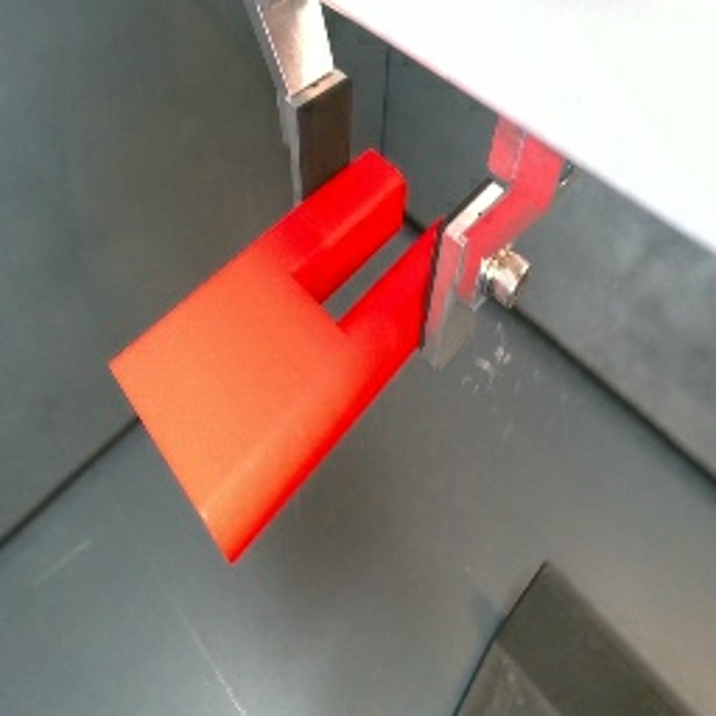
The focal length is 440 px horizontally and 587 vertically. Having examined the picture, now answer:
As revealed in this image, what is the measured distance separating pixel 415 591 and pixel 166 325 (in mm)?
169

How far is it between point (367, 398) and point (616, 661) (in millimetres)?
157

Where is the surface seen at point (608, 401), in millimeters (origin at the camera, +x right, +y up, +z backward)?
(171, -20, -288)

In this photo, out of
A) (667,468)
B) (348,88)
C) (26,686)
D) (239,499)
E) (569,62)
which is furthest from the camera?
(667,468)

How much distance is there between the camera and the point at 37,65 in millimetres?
219

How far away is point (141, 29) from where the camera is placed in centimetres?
24.4

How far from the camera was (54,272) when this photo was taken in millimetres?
229

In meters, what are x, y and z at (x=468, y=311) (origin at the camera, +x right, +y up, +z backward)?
(0.035, 0.011, -0.131)

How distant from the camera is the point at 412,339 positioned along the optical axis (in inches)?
5.41

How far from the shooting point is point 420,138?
33.5 cm

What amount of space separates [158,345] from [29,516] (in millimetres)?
175

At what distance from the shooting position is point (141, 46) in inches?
9.64

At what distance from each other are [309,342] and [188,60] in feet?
0.677

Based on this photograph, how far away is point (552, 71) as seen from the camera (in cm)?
6.8

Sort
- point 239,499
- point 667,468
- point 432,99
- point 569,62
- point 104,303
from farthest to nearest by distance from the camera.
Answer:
point 432,99, point 667,468, point 104,303, point 239,499, point 569,62

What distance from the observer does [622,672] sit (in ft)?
0.620

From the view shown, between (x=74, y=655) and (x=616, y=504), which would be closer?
(x=74, y=655)

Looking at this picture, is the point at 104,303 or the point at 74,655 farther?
the point at 104,303

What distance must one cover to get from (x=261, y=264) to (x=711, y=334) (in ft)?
0.890

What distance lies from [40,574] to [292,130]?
0.216 m

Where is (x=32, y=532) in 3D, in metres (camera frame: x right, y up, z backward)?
(-0.171, -0.070, -0.234)

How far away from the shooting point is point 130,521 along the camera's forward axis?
23.9 centimetres

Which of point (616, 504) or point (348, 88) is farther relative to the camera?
point (616, 504)
